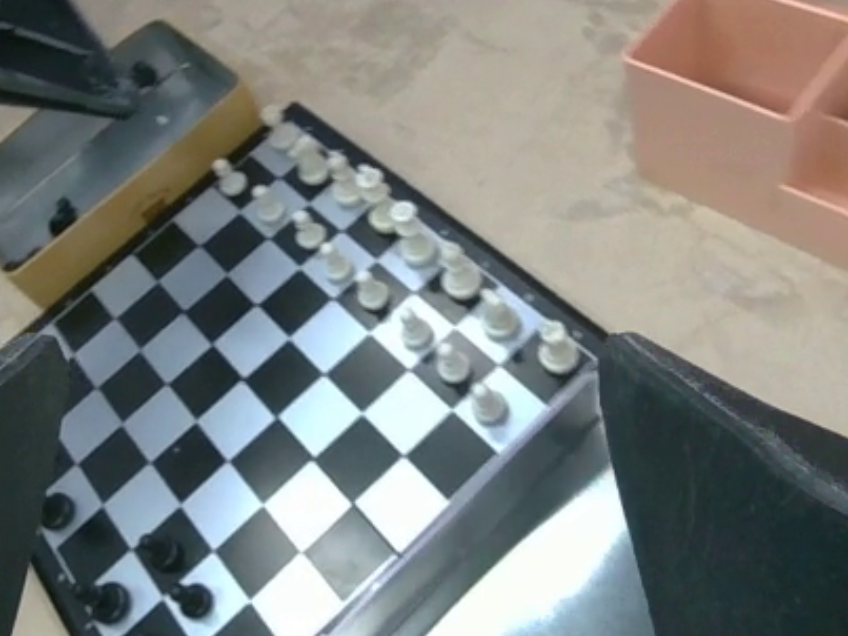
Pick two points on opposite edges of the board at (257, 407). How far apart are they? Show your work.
Actual size ~ 28.2 cm
Endpoints: (68, 628), (432, 205)
Size in pixels = sqrt((432 - 68)**2 + (628 - 205)**2) = 558 px
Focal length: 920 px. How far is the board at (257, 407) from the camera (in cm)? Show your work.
Distance = focal length * actual size / size in pixels = 920 * 28.2 / 558 = 46.5 cm
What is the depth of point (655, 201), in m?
0.48
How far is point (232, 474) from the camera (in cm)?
45.1
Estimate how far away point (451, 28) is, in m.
0.60
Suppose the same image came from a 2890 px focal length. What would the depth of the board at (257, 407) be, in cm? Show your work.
Distance = focal length * actual size / size in pixels = 2890 * 28.2 / 558 = 146.1 cm
